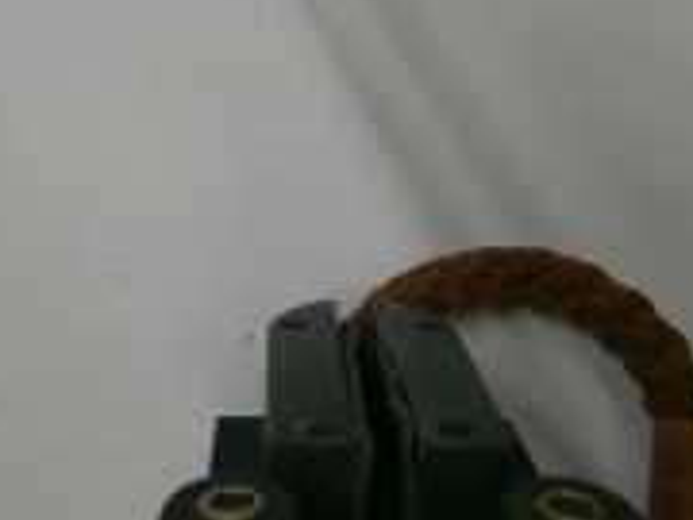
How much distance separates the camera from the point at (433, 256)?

Seen from the camera, the point at (433, 256) lies at a depth of 120 mm.

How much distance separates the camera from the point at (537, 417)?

Seen from the camera, the point at (537, 417) lies at a depth of 113 mm.

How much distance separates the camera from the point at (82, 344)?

Seen from the camera, the point at (82, 344) lies at a depth of 119 mm.

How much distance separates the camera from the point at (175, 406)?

Seen from the camera, the point at (175, 406) lies at a depth of 115 mm.

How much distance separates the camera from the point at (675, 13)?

Seen from the camera, the point at (675, 13) lies at a depth of 134 mm.

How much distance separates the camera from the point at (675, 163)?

Seen from the camera, the point at (675, 163) lies at a depth of 125 mm.

